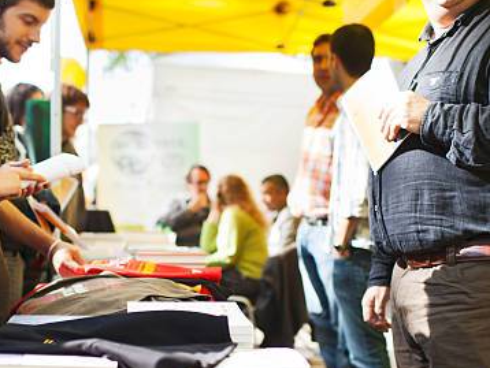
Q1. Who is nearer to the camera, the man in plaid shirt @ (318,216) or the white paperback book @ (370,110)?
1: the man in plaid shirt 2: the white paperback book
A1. 2

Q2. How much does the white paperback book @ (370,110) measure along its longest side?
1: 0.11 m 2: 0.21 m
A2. 2

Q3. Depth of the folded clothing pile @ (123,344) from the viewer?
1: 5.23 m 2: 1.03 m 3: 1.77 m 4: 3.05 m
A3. 3

